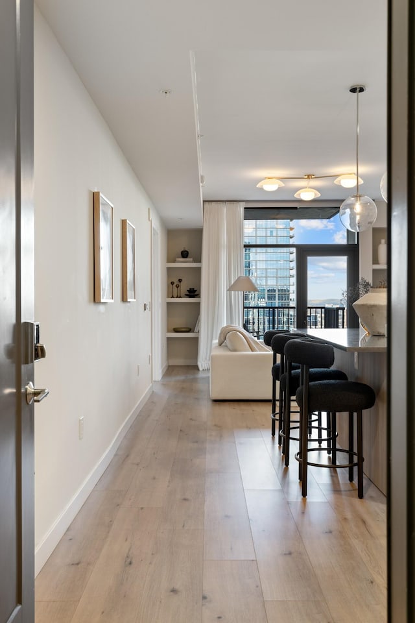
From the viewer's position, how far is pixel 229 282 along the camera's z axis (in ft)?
27.8

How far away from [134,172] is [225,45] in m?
2.53

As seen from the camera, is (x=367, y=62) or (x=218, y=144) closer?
(x=367, y=62)

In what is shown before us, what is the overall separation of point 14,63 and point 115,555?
1.97 metres

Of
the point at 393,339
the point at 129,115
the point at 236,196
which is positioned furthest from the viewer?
the point at 236,196

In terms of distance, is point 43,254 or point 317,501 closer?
point 43,254

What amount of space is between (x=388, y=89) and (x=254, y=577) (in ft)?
6.23

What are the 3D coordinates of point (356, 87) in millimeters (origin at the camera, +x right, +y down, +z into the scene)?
(1174, -1767, 4000)

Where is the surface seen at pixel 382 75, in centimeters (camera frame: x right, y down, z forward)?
(130, -175, 376)

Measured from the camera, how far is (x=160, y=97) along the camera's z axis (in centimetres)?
315

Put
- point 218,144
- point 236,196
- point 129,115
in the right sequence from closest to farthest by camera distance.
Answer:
point 129,115
point 218,144
point 236,196

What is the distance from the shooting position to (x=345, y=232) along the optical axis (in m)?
8.66

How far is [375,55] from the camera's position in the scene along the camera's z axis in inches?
135

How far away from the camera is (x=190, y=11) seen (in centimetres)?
225

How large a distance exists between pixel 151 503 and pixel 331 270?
258 inches

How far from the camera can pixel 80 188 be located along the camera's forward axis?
289cm

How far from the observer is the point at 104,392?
360 centimetres

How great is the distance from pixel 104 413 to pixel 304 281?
18.9 ft

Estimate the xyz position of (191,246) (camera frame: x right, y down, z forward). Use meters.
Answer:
(-0.28, -1.15, 9.04)

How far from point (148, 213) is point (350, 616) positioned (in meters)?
5.06

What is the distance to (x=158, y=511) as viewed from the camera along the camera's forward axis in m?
2.74

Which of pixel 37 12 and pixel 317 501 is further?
pixel 317 501

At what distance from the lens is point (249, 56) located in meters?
3.51
